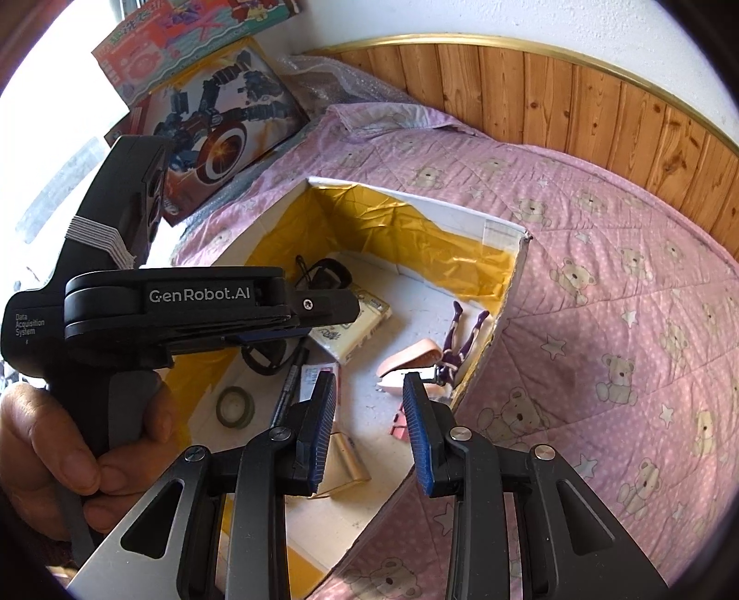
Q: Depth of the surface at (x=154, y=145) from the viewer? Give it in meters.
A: About 0.085 meters.
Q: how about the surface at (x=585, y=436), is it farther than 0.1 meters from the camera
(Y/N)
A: Y.
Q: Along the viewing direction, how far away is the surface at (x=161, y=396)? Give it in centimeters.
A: About 9.8 centimeters.
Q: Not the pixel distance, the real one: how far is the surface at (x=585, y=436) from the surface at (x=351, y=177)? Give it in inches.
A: About 20.0 inches.
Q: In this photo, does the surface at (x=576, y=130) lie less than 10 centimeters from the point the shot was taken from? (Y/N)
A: N.
